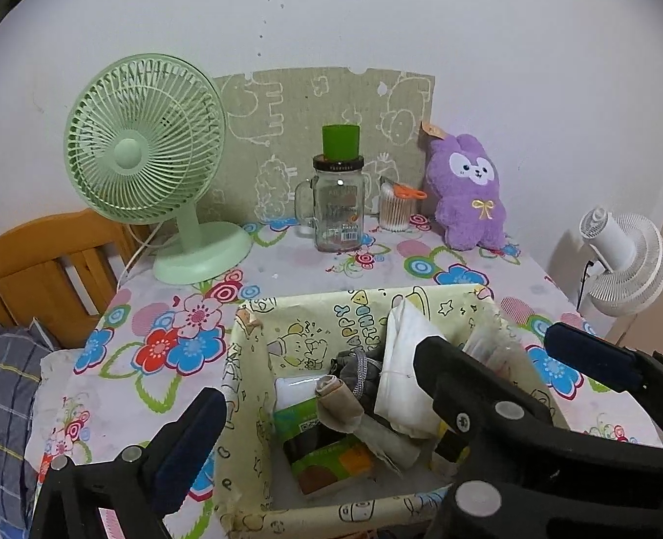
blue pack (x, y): Can't see any blue pack.
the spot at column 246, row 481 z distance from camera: 12.5cm.
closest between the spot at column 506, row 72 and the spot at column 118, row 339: The spot at column 118, row 339.
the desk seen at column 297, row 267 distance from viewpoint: 43.5cm.
